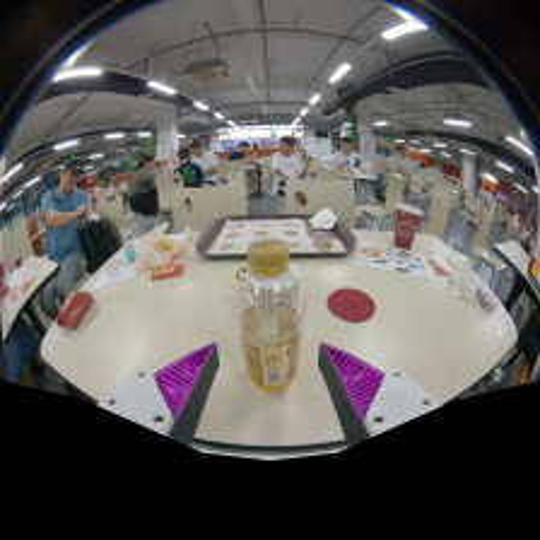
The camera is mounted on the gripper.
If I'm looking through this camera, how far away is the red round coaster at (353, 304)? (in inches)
13.7 inches
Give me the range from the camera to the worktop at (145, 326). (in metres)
0.307 metres
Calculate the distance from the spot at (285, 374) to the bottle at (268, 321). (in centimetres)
8.1 centimetres
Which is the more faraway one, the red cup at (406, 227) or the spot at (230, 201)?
the spot at (230, 201)
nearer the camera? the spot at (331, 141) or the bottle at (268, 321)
the bottle at (268, 321)
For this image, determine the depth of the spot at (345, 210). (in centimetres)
90.7 centimetres
